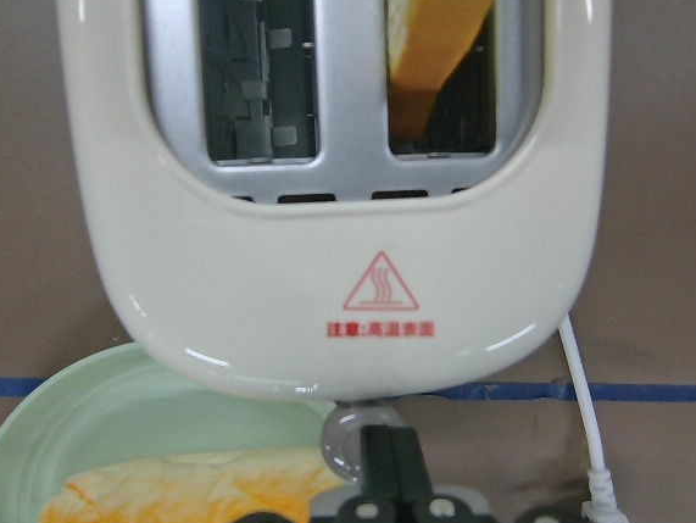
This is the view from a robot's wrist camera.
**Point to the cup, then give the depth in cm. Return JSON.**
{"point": null, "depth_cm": null}

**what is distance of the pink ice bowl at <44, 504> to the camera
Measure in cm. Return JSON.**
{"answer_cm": null}

**Give a pixel on the toaster, and its distance along the optical axis in cm. Return JSON.**
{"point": [318, 294], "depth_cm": 13.1}

**camera to the spot at pixel <344, 138> distance pls
Measure in cm. Return JSON.**
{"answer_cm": 13.1}

